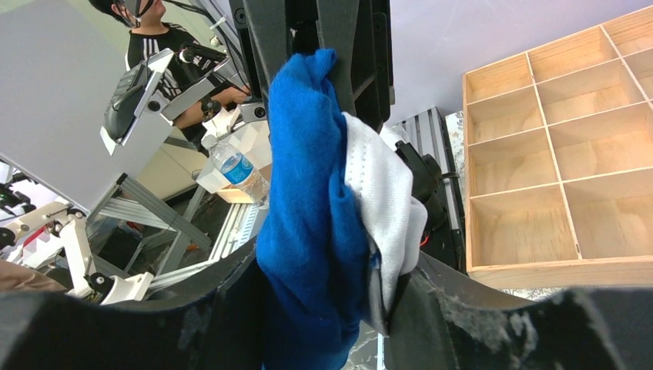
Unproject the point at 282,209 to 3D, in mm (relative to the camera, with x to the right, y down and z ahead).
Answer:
(-12, 5, 85)

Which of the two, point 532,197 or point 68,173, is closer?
point 532,197

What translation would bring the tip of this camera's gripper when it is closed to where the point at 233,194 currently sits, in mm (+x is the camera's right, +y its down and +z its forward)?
(-250, -3, 721)

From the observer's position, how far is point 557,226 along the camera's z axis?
0.415 metres

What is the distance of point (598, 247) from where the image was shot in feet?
1.227

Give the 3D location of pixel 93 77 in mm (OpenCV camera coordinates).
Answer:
(-1359, -641, 1895)

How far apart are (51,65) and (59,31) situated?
0.201 meters

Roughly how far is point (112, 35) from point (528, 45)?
7.370 ft

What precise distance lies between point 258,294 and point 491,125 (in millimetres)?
597

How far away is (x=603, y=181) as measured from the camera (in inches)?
15.07

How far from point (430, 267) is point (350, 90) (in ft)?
0.202

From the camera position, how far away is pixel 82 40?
1.864 metres

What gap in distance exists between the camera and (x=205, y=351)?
6.5 cm

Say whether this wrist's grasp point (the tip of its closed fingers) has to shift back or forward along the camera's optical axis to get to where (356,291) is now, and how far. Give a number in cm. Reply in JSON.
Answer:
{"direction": "back", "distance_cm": 4.8}

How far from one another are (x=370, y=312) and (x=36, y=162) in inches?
86.49

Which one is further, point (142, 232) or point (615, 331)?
point (142, 232)

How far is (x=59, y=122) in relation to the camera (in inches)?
69.57

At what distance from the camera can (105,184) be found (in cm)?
193.2

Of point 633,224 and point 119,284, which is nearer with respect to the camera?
point 633,224

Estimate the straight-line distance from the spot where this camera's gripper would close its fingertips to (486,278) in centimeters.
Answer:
31.8

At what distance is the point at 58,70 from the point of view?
177.3 cm

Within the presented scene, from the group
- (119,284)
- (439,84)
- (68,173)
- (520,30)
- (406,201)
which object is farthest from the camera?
(68,173)

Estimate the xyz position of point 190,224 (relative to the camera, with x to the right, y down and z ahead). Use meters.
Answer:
(-0.972, 0.250, 2.319)

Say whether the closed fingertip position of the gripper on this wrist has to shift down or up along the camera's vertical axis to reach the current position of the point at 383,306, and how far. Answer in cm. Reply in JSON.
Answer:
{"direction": "down", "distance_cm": 1.8}

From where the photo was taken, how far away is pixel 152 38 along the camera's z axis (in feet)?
4.368

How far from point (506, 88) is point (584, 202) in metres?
0.306

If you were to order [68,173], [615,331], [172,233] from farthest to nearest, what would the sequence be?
[172,233], [68,173], [615,331]
